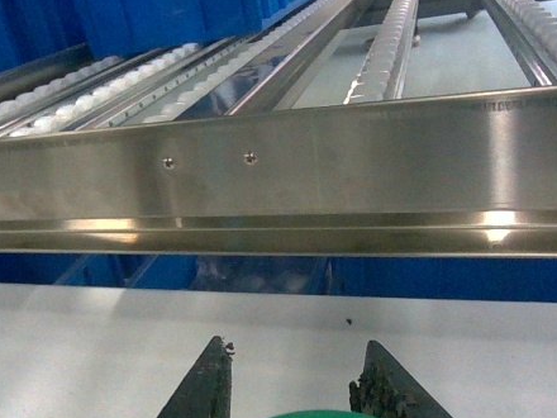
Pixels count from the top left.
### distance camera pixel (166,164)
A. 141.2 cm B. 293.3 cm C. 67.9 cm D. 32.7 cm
D

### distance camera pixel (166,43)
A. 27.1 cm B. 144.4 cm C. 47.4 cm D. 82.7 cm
D

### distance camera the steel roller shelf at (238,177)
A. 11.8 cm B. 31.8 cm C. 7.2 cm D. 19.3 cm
B

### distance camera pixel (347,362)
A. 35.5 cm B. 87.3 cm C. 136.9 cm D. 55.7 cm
A

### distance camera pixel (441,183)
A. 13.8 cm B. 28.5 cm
B

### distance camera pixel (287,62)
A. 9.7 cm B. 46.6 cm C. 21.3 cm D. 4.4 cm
B

